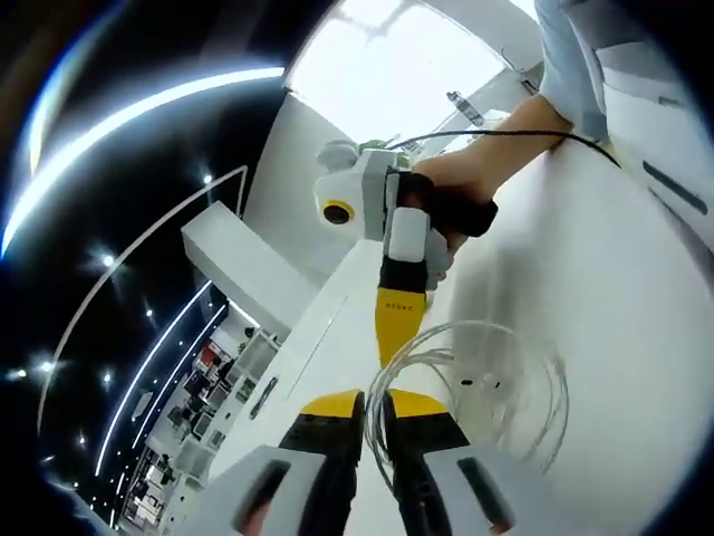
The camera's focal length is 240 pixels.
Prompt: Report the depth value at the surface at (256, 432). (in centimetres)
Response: 45.3 cm

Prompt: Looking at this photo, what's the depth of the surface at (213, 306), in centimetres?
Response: 445.0 cm

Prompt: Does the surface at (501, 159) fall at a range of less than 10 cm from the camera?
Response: No

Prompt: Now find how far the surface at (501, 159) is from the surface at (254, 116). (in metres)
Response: 2.962 m

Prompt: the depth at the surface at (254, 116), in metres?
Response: 2.015 m

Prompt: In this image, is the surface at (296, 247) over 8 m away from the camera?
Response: No

